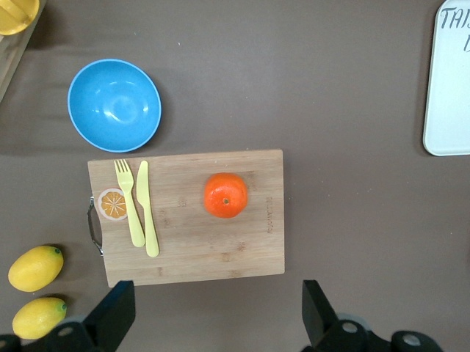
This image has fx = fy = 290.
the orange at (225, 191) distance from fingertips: 11.0in
